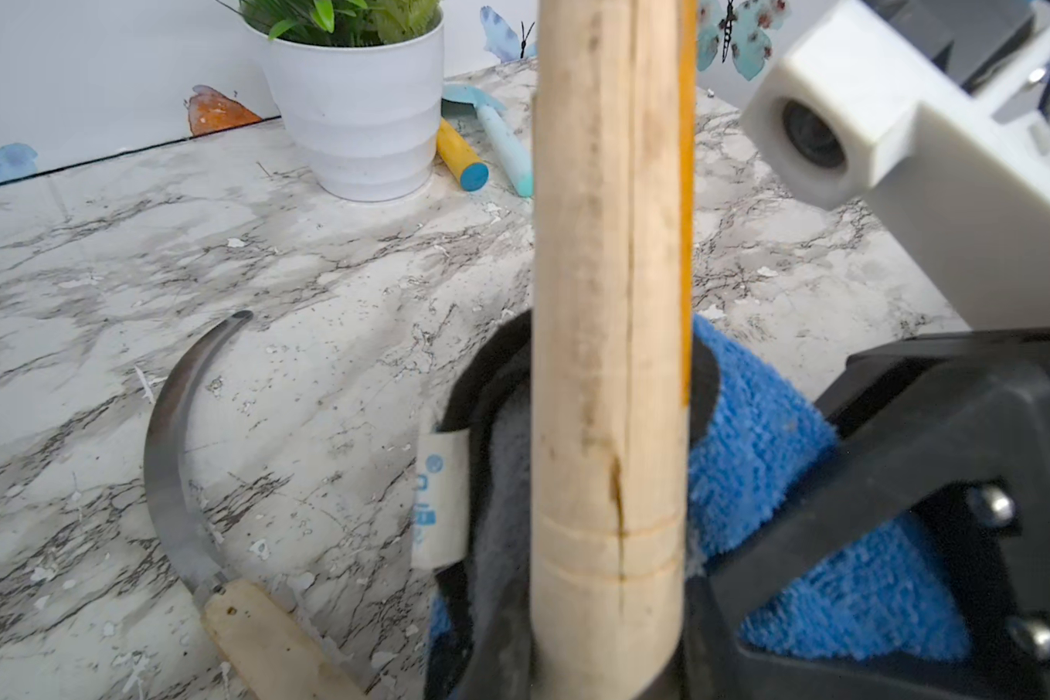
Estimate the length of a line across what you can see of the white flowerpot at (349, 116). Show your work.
Actual span: about 10.4 cm
Opposite edges: (285, 125), (439, 105)
Span in pixels = sqrt((439 - 285)^2 + (125 - 105)^2) = 155 px
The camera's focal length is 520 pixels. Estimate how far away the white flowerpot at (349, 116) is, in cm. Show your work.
Distance = focal length * actual span / span in pixels = 520 * 10.4 / 155 = 34.9 cm
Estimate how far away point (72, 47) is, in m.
0.388
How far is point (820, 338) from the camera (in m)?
0.364
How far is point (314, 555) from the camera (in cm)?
23.1
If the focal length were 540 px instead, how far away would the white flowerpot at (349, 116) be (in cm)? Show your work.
Distance = focal length * actual span / span in pixels = 540 * 10.4 / 155 = 36.2 cm
